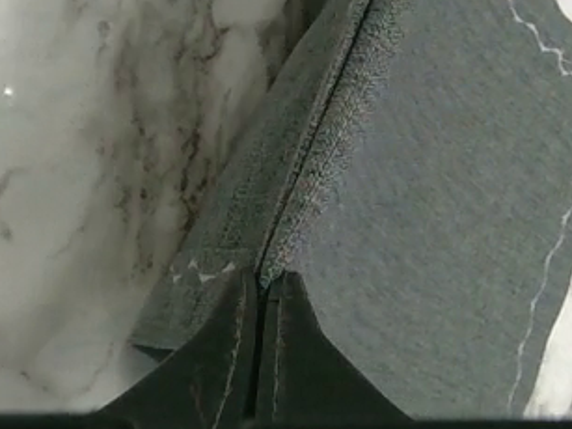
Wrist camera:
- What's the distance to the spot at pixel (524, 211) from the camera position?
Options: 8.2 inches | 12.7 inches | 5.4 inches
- 12.7 inches
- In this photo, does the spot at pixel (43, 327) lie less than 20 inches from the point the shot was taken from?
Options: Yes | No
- Yes
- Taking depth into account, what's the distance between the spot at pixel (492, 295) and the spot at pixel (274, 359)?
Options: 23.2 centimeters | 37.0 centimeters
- 23.2 centimeters
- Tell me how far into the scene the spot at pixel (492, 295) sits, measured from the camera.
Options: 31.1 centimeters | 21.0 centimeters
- 31.1 centimeters
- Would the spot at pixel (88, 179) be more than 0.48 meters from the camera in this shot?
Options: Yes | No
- No
